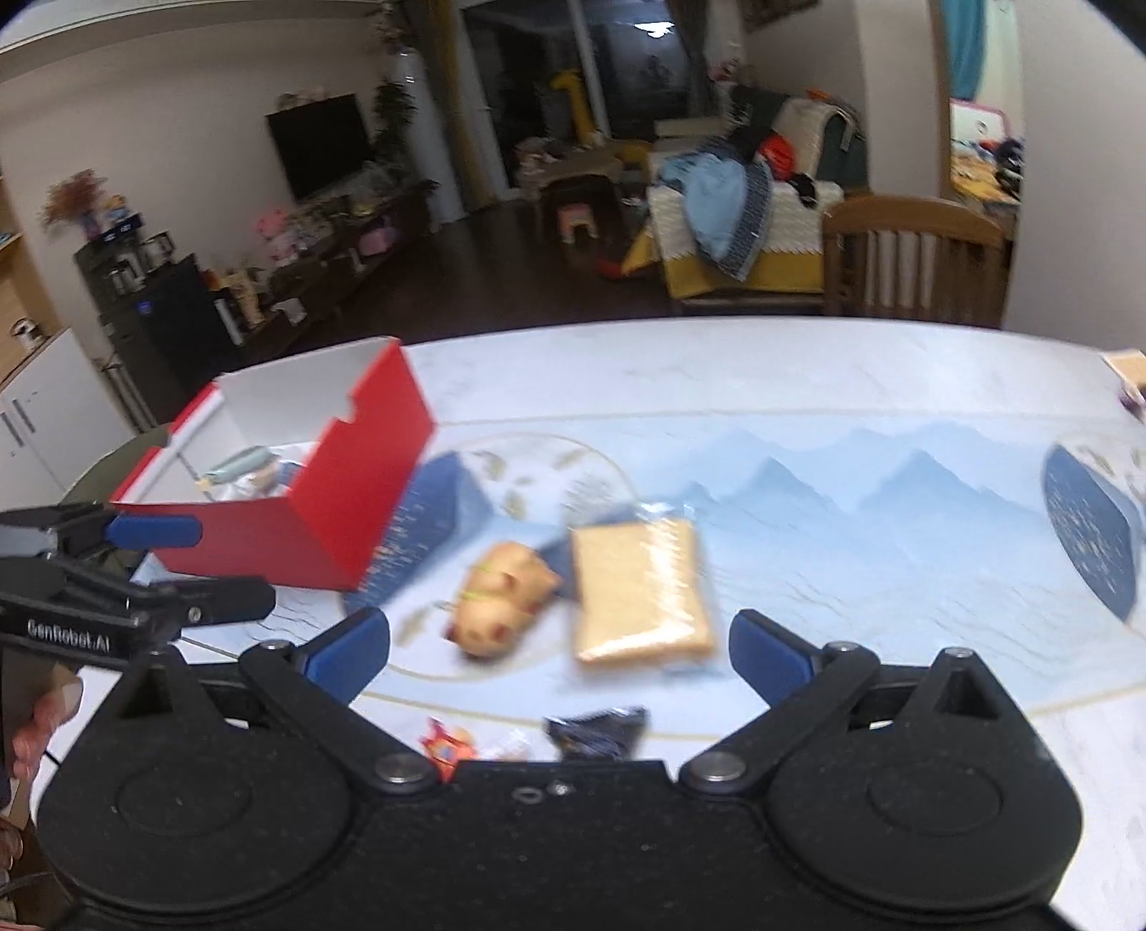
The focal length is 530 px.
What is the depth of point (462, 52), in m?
3.481
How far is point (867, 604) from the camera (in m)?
0.290
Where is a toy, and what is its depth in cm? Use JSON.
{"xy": [503, 593], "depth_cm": 31.1}
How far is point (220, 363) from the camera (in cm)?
205.6
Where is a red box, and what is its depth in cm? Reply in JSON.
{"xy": [356, 399], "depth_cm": 39.8}
